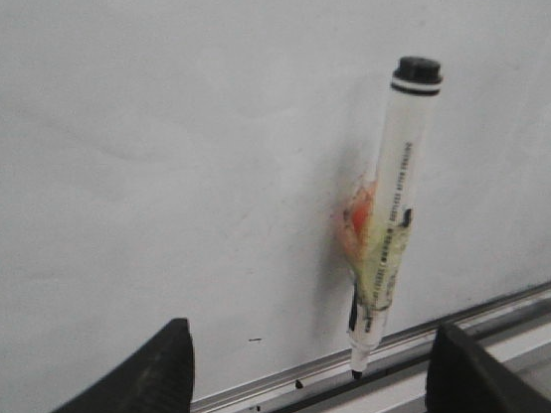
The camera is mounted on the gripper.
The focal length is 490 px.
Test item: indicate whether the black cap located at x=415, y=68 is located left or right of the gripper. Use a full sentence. To center on the black cap located at x=415, y=68, the arm must translate right.
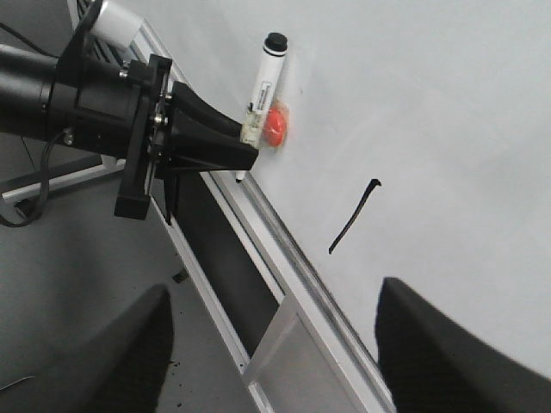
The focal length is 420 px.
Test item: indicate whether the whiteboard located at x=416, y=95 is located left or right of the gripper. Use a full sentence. To center on the whiteboard located at x=416, y=95, the arm must translate right.
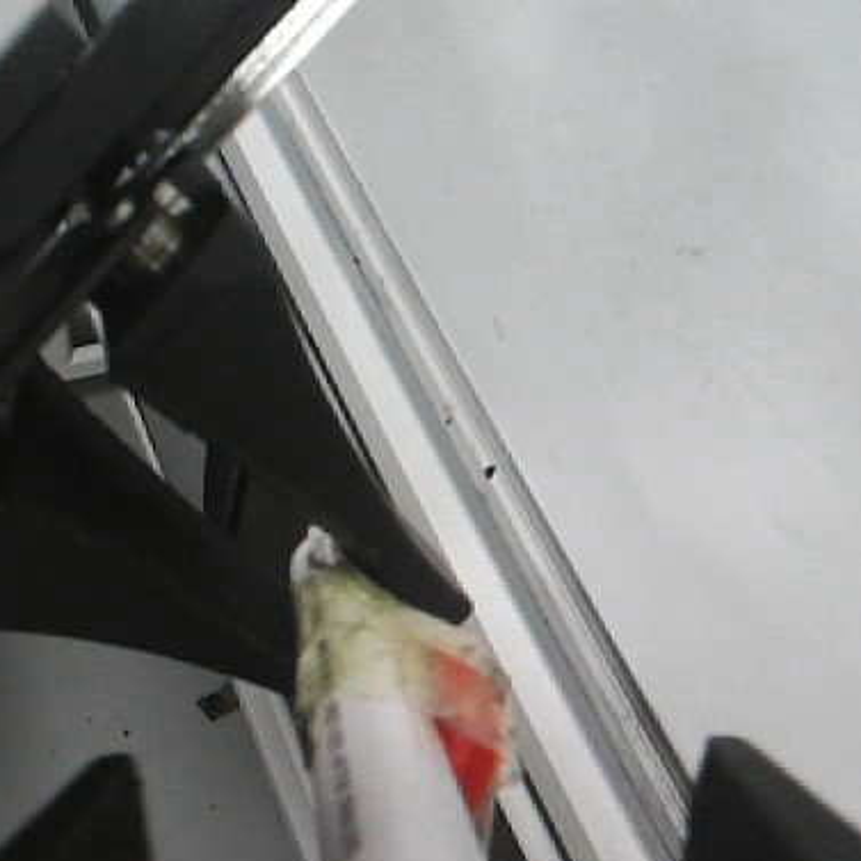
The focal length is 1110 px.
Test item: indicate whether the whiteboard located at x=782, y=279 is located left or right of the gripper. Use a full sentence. To center on the whiteboard located at x=782, y=279, the arm must translate right.
